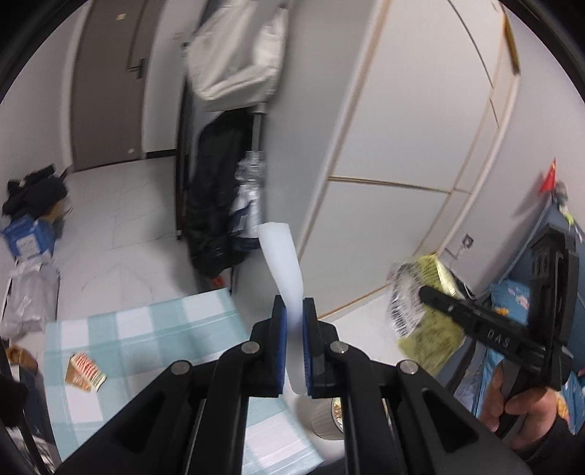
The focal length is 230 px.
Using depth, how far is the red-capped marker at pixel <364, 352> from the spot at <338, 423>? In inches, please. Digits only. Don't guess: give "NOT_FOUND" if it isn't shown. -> NOT_FOUND
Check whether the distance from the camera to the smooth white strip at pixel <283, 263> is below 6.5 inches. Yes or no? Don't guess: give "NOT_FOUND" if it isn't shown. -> Yes.
